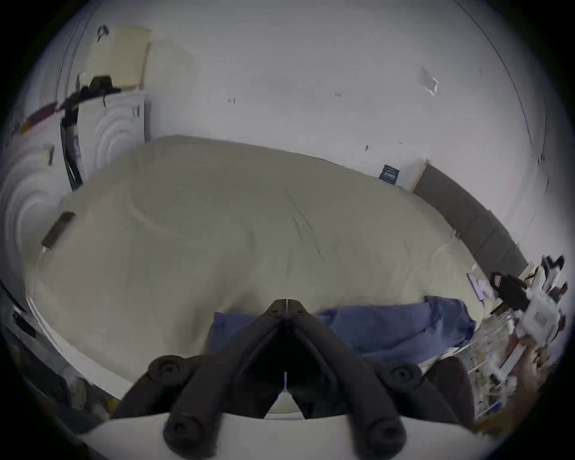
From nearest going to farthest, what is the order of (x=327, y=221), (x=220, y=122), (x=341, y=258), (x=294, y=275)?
(x=294, y=275) → (x=341, y=258) → (x=327, y=221) → (x=220, y=122)

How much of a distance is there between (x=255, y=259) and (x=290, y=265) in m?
0.065

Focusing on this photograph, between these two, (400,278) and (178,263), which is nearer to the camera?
(178,263)

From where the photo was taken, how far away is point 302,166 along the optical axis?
80.3 centimetres

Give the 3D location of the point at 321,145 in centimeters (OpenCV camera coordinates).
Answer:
(22.8, -58.8, 107.0)

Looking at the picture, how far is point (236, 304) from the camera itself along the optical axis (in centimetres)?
23.3

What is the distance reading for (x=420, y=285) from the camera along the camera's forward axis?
366 millimetres

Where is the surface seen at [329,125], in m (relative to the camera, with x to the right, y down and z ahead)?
(0.274, -0.705, 0.974)

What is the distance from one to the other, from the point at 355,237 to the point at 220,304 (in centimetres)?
36.9

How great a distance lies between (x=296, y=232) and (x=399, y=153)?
4.226 feet

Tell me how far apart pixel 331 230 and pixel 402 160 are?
1235 mm

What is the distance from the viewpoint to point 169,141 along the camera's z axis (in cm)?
71.7

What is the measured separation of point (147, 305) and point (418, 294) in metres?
0.577

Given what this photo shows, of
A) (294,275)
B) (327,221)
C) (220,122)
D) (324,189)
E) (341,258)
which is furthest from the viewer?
(220,122)

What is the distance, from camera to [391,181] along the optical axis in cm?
126.0

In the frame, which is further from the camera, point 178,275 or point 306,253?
point 306,253

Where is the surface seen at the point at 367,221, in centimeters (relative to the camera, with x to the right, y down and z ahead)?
(26.8, -3.1, 53.2)

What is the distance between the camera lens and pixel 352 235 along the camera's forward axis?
17.46 inches

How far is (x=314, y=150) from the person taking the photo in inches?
43.09

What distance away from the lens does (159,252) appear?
25.4cm

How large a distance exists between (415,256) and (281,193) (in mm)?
488

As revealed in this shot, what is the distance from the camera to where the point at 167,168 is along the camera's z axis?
479 millimetres

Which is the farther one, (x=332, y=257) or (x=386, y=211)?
(x=386, y=211)
